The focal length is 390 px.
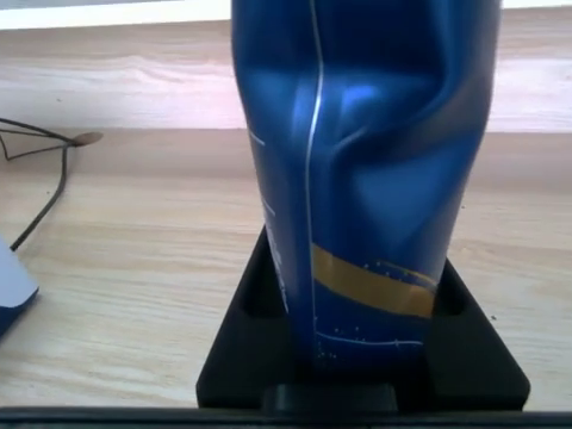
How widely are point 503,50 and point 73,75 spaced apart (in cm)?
55.1

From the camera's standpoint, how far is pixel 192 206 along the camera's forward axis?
16.04 inches

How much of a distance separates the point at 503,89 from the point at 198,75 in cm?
37.1

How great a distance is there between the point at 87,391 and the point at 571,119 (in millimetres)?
521

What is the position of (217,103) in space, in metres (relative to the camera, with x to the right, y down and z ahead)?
(-0.091, -0.150, 0.532)

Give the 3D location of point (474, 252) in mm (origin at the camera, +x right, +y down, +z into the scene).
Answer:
(152, 30, 304)

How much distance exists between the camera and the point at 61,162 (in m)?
0.528

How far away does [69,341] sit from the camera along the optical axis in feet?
0.935

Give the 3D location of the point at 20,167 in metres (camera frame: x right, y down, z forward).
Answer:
(-0.346, -0.062, 0.531)

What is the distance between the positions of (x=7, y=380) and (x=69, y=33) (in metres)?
0.439

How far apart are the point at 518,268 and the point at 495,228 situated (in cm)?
4.9

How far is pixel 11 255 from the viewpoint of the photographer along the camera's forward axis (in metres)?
0.300

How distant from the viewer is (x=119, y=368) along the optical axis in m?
0.261

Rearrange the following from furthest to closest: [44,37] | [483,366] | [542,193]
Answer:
[44,37] → [542,193] → [483,366]

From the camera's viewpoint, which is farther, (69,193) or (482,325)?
(69,193)

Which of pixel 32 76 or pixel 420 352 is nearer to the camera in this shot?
pixel 420 352

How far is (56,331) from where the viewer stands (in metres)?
0.294

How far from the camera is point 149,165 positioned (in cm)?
49.4

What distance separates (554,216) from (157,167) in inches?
16.77

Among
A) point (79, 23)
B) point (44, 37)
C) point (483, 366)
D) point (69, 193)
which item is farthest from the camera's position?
point (44, 37)

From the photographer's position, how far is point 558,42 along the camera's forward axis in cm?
37.1

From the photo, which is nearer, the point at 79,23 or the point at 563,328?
the point at 563,328

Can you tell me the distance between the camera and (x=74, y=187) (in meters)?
0.472
